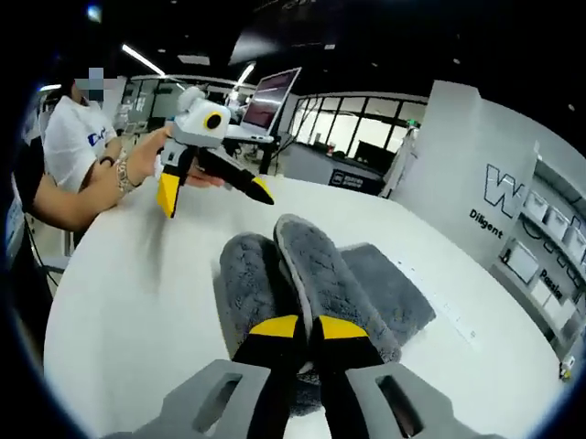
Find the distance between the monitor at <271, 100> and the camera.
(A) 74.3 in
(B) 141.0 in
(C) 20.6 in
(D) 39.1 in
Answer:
(C)
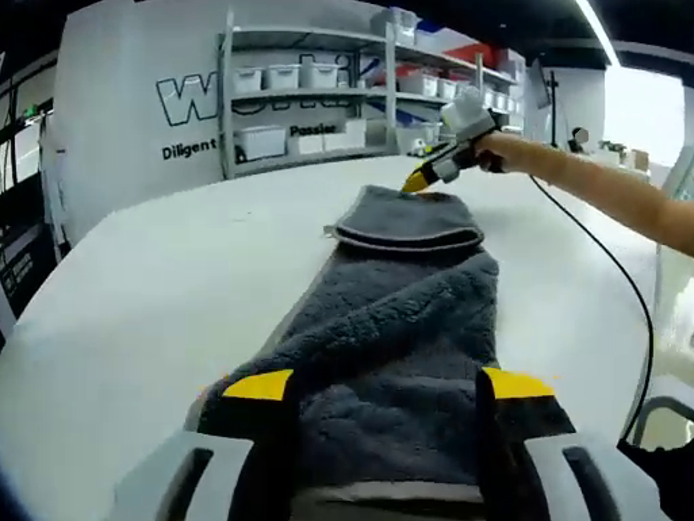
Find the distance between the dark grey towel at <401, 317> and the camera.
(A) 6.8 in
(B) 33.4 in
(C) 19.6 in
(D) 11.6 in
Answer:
(A)
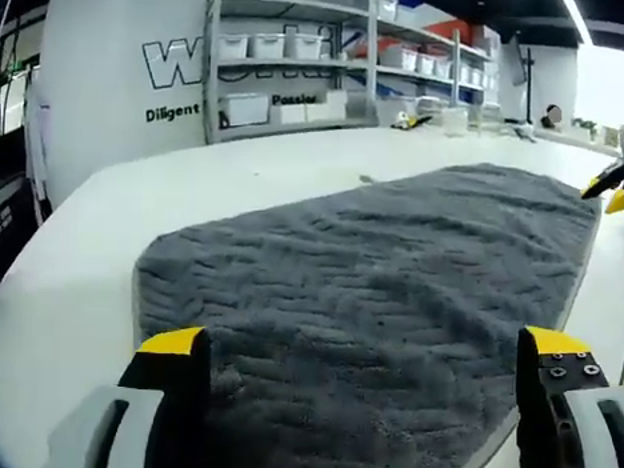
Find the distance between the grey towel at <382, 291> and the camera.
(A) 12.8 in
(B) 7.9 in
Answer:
(B)
